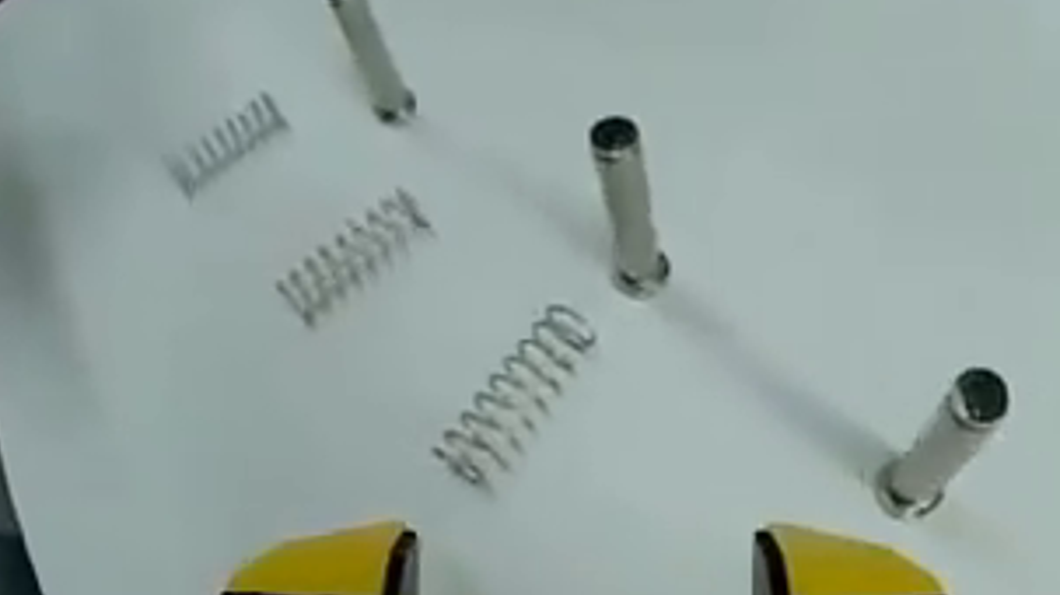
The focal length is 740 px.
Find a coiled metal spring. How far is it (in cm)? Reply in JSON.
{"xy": [495, 428], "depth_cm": 18.8}
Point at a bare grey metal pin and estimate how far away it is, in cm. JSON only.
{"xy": [914, 481], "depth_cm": 14.2}
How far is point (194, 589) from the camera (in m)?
0.169
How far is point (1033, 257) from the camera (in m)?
0.187
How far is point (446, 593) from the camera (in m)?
0.162
